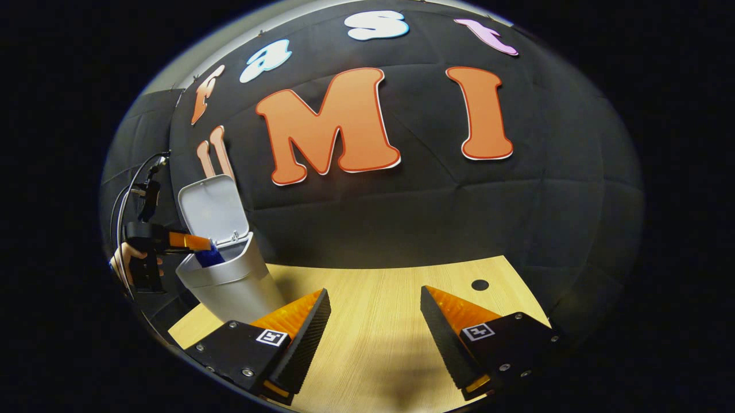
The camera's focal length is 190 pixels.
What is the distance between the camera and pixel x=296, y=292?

That's 54.4 centimeters.

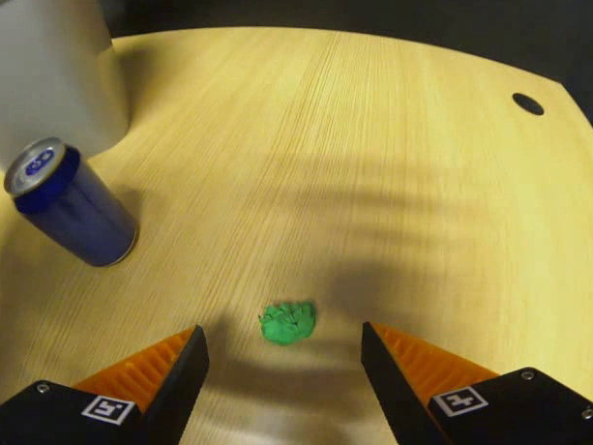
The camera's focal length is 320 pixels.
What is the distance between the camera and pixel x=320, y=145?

That's 25.1 centimeters.

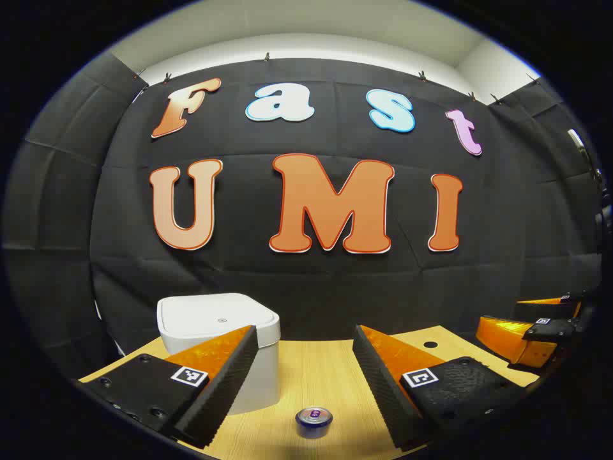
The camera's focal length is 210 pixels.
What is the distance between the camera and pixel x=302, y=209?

That's 59.5 centimeters.

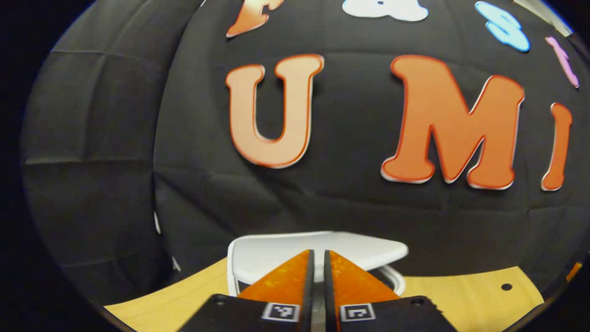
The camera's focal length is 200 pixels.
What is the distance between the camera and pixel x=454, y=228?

That's 37.9 centimeters.

